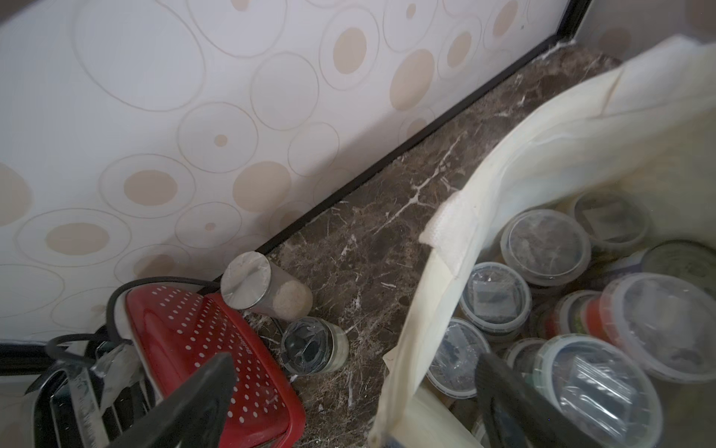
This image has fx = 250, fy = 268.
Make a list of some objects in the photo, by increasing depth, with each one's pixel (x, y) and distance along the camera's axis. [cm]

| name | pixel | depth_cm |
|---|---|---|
| clear plastic jar | [594, 384] | 17.7 |
| clear plastic jar | [520, 356] | 23.3 |
| clear plastic jar | [563, 320] | 24.1 |
| clear plastic jar | [452, 370] | 25.2 |
| clear plastic jar | [614, 221] | 26.6 |
| clear plastic jar | [495, 298] | 26.7 |
| clear plastic jar | [546, 248] | 26.7 |
| red perforated basket | [176, 331] | 29.3 |
| clear plastic jar | [309, 345] | 30.4 |
| clear plastic jar | [251, 282] | 31.1 |

